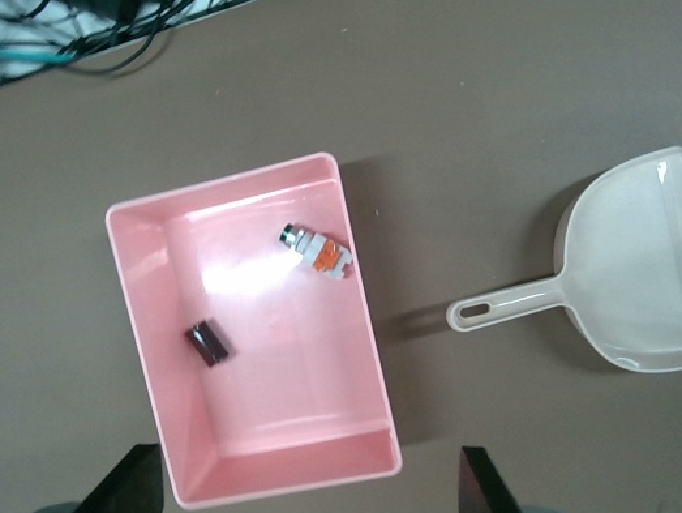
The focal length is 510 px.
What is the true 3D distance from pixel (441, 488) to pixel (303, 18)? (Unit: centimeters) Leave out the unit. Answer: 57.0
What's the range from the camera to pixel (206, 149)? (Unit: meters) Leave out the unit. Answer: 0.607
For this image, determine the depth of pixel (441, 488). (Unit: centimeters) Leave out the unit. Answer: 58.1
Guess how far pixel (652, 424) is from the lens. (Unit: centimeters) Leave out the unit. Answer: 55.6
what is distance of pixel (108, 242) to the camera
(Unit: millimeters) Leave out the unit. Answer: 621
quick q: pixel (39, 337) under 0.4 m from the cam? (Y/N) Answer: N.
